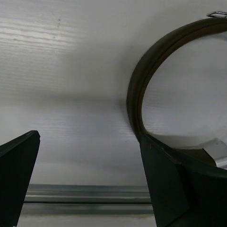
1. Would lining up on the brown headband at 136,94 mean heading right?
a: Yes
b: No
a
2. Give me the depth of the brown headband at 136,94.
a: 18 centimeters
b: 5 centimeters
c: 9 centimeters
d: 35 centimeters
a
